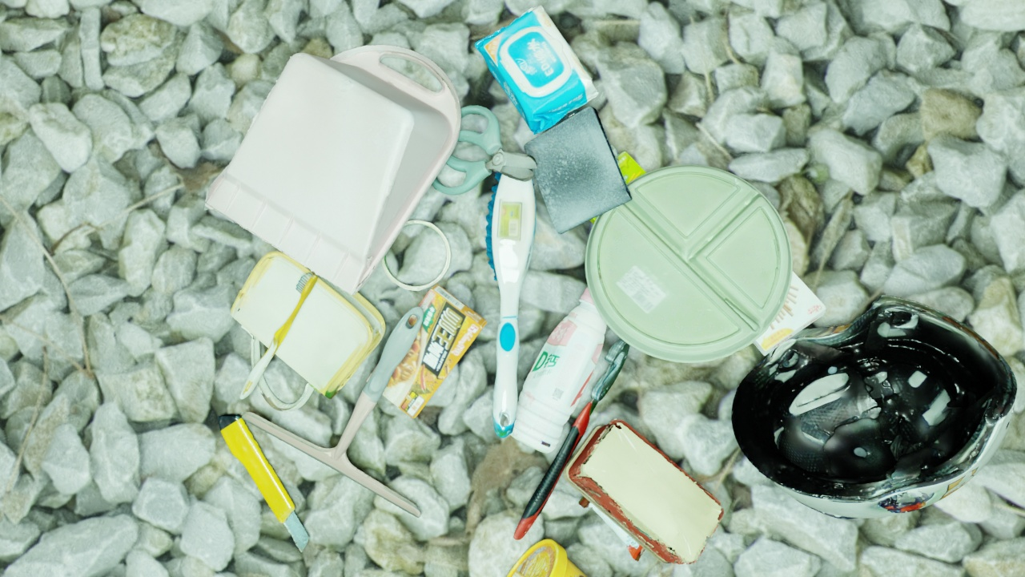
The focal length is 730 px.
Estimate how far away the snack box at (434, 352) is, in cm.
86.6
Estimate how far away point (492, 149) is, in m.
0.837
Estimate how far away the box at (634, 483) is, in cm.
84.3
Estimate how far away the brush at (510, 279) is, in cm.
84.6
